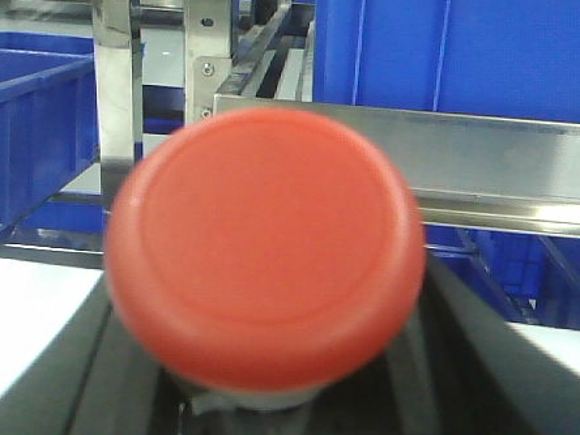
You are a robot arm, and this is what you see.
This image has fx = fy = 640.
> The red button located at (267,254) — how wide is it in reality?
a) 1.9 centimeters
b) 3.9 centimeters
b
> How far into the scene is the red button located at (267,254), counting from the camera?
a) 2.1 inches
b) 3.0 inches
b
